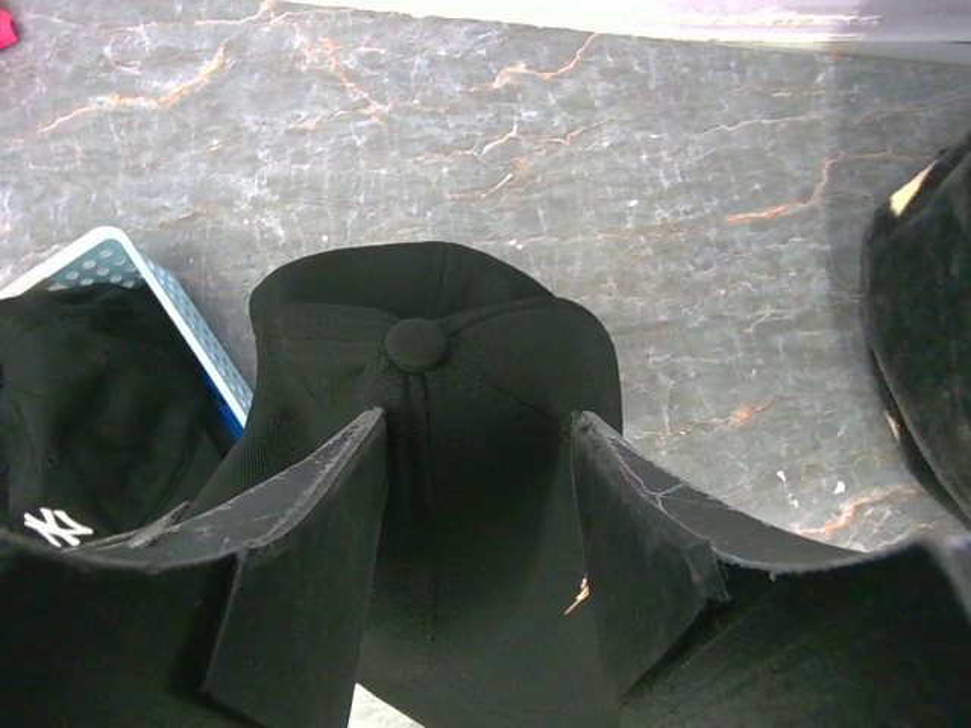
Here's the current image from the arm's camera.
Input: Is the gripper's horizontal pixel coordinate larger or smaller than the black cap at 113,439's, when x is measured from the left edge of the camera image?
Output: larger
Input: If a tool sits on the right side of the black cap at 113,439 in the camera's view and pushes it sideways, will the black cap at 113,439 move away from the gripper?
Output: yes
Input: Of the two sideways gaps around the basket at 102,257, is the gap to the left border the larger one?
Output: no
